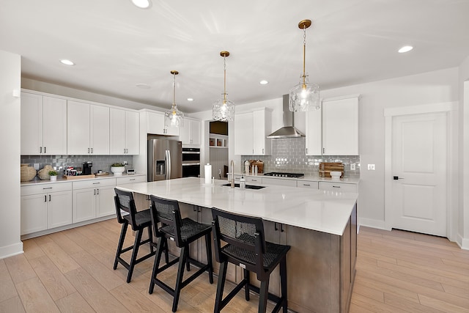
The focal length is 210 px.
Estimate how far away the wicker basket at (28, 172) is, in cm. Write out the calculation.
Edge pixels: (28, 164), (28, 181)
Actual size ≈ 29.1 cm
Size in pixels = 181 - 164 = 17 px
Depth = focal length × actual size / size in pixels = 210 × 29.1 / 17 = 359.5 cm
